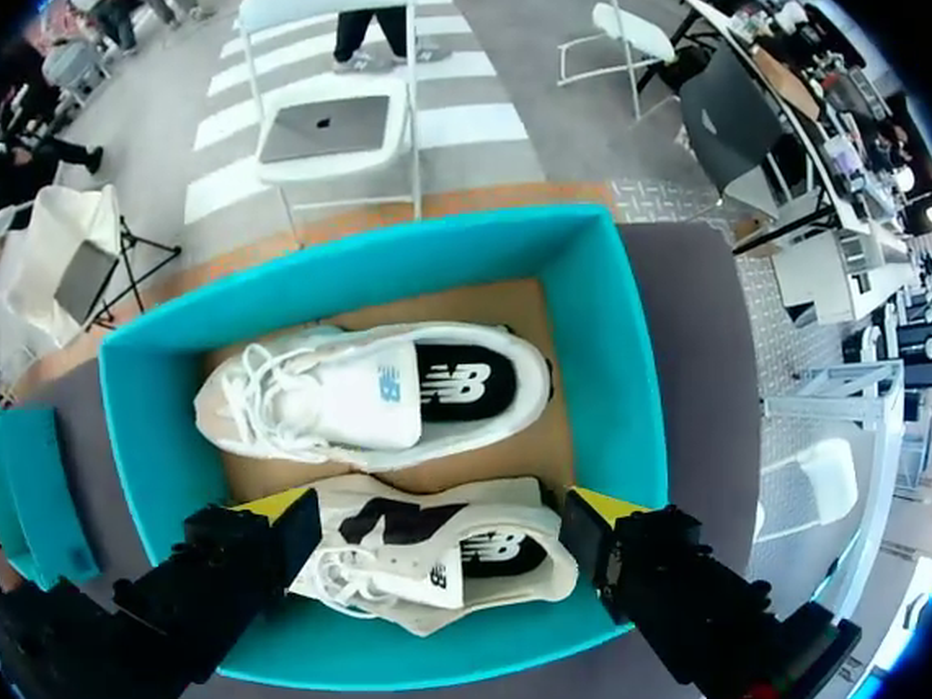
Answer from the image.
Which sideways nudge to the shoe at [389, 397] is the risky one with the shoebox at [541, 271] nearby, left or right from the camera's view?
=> Right
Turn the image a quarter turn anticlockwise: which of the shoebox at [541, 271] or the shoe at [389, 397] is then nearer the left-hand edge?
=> The shoebox
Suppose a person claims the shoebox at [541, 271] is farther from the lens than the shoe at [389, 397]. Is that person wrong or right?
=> Right
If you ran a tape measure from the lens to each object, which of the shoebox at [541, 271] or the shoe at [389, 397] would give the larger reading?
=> The shoebox
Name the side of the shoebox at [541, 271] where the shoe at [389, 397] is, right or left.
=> Left
